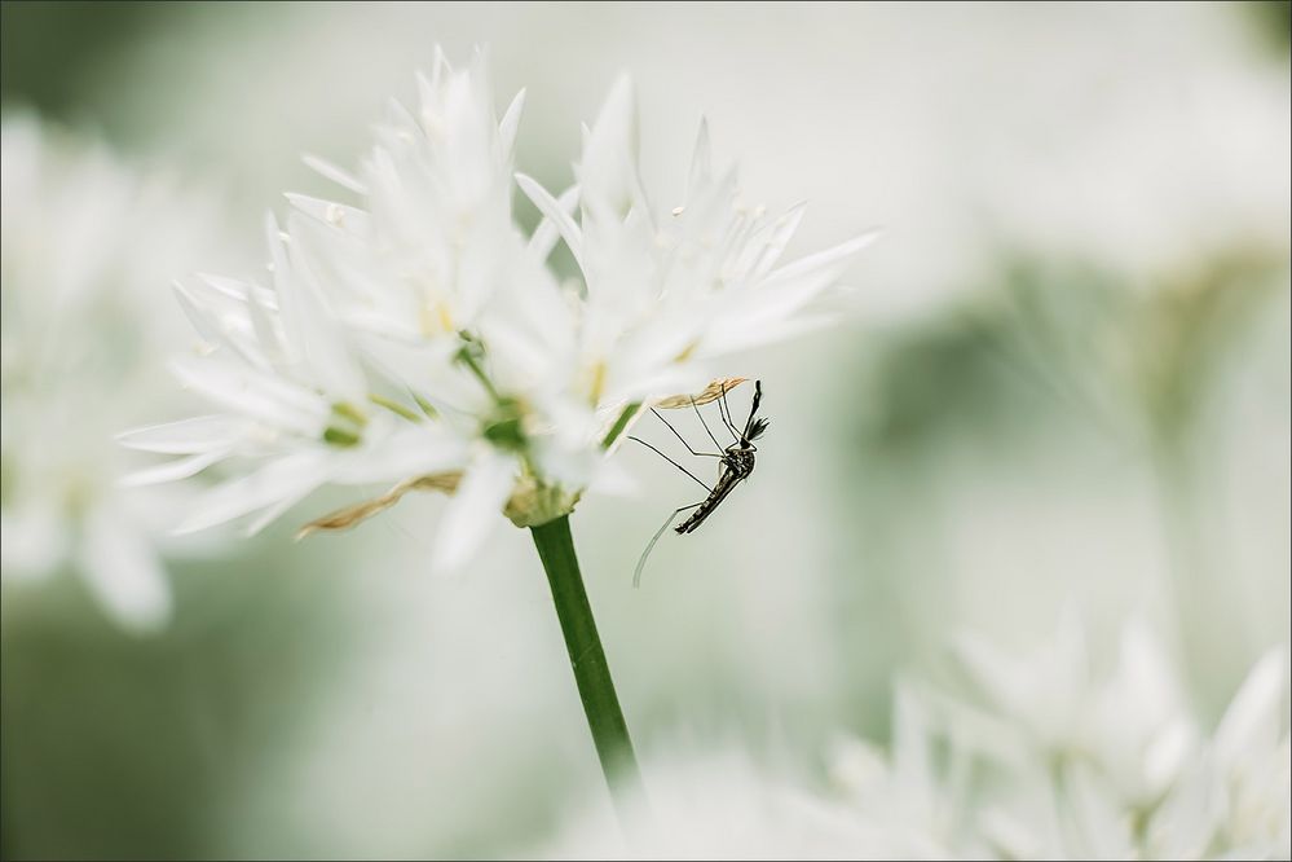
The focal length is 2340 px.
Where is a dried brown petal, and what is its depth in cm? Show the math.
Position in the image: (380, 502)
Opposite edges: (296, 535), (461, 473)
Size in pixels = √((461 - 296)² + (535 - 473)²) = 176 px
Physical size ≈ 1.1 cm
Depth = focal length × physical size / size in pixels = 2340 × 1.1 / 176 = 14.6 cm
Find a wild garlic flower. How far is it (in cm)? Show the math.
Position in the image: (472, 325)
Opposite edges: (126, 439), (860, 242)
Size in pixels = √((860 - 126)² + (439 - 242)²) = 760 px
Physical size ≈ 4.6 cm
Depth = focal length × physical size / size in pixels = 2340 × 4.6 / 760 = 14.2 cm
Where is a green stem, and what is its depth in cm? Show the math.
Position in the image: (587, 660)
Opposite edges: (549, 523), (621, 818)
Size in pixels = √((621 - 549)² + (818 - 523)²) = 304 px
Physical size ≈ 1.8 cm
Depth = focal length × physical size / size in pixels = 2340 × 1.8 / 304 = 13.9 cm
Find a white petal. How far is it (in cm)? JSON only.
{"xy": [258, 491], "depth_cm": 13.7}
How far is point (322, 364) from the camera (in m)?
0.139
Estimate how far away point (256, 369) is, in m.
0.144
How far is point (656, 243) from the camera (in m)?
0.143
